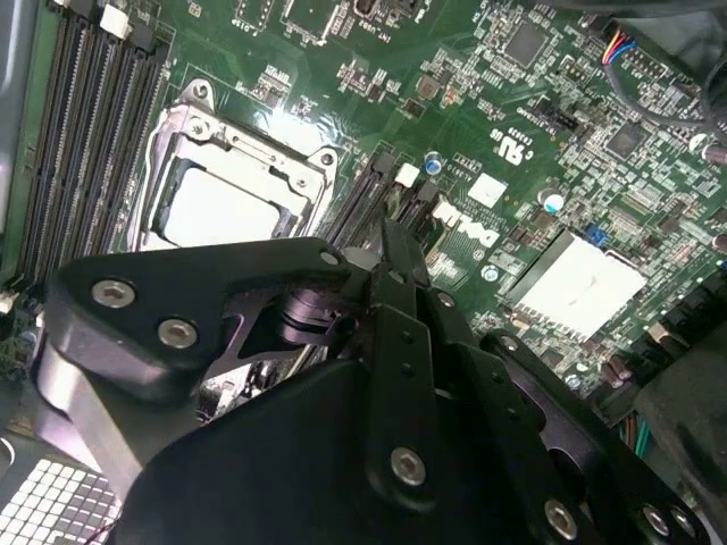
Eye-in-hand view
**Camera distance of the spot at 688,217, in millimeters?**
198 mm

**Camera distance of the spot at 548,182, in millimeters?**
191 mm

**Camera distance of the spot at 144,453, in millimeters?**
63 mm

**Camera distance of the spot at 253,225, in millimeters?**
199 mm

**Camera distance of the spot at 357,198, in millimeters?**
197 mm

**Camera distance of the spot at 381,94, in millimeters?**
176 mm

